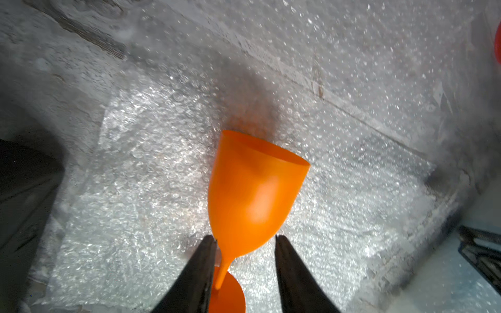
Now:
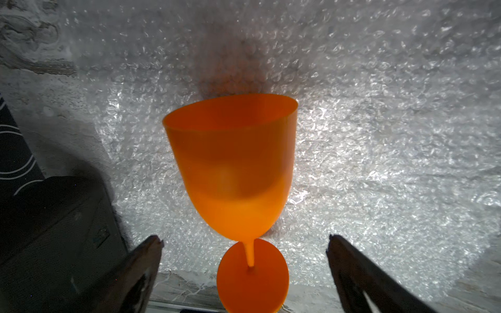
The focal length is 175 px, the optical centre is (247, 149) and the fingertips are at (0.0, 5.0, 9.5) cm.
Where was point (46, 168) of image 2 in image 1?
out of view
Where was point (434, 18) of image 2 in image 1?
[359, 142]
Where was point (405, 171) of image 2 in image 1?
[331, 223]
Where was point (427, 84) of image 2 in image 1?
[350, 173]
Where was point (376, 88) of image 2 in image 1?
[330, 166]
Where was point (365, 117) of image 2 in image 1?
[321, 182]
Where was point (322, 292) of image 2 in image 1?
out of view
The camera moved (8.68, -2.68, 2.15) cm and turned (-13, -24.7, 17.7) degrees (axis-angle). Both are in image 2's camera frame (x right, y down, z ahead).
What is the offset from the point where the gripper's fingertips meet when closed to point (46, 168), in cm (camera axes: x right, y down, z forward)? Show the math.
Match in image 1: out of view, so can't triangulate
Estimated depth ≈ 20.9 cm
Right of the camera = (x − centre x) × depth / focal length = (46 − 247) × 20.9 / 175 = -24.0 cm
Down from the camera = (y − centre y) × depth / focal length = (168 − 149) × 20.9 / 175 = 2.3 cm
From the fingertips = (right, down, depth) − fingertips = (-24.0, 2.3, 20.9) − (0.0, 5.0, 9.5) = (-24.0, -2.7, 11.4) cm
Between the fingers? no
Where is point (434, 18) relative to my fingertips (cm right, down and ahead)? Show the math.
Match in image 1: (359, 142)
Lens distortion: small
Corrected for the turn = (359, 142) rotated by (13, 24.7, -17.7) degrees = (515, 10)
Shift in x = 515 − 434 = 81 px
Pixels from centre = 515 − 247 = 268 px
Depth = (focal length × move right − pixels from centre × move ahead) / shift = (175 × 8.68 − 268 × 2.15) / 81 = (1519 − 576.2) / 81 = 942.8 / 81 = 11.6 cm
Right of the camera ≈ 12.5 cm
Down from the camera ≈ -8.1 cm
From the fingertips = (right, down, depth) − fingertips = (12.5, -8.1, 11.6) − (0.0, 5.0, 9.5) = (12.5, -13.1, 2.1) cm
Between the fingers? no
